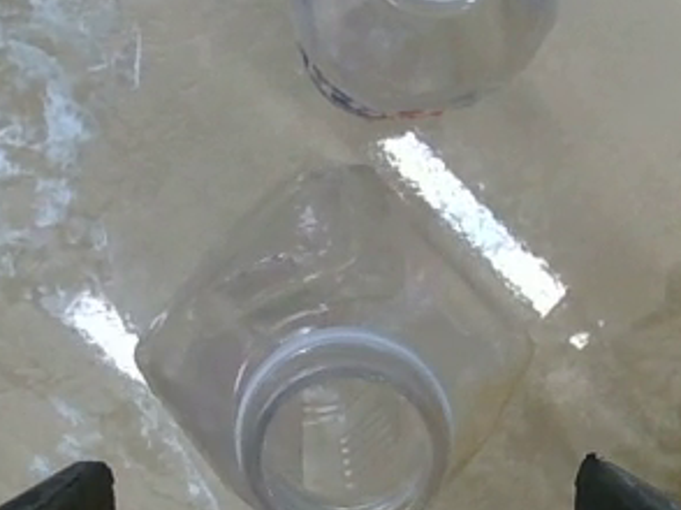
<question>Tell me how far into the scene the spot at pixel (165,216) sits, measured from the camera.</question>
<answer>38.0 centimetres</answer>
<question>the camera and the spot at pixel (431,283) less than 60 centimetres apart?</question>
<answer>Yes</answer>
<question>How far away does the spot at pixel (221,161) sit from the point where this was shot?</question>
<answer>37.9 centimetres</answer>
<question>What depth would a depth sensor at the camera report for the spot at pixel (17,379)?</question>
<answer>38.5 centimetres</answer>
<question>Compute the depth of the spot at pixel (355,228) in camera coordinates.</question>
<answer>38.2 centimetres</answer>
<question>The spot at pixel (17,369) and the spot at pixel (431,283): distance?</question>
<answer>17.9 centimetres</answer>
